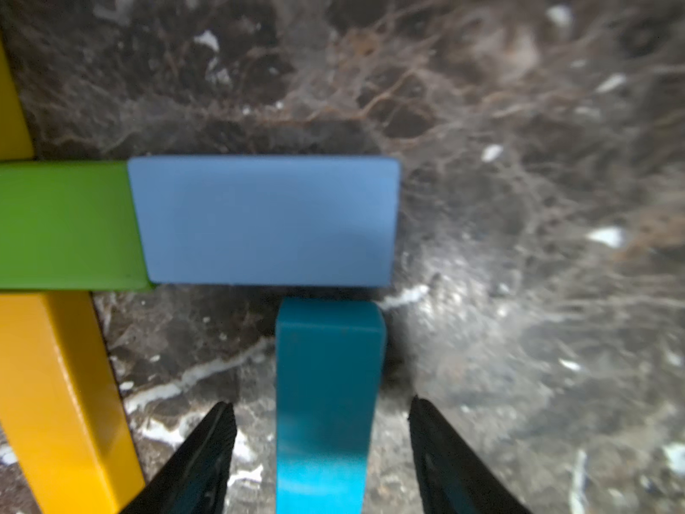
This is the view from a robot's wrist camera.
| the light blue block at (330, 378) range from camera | 3.1 in |
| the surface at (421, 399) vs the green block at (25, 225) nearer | the green block at (25, 225) |
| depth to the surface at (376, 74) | 2.7 in |
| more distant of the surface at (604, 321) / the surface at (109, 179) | the surface at (604, 321) |
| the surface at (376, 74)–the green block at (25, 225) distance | 3.6 in |
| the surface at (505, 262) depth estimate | 3.5 in |
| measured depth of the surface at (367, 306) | 3.3 in |
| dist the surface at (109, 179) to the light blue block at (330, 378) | 2.7 in |
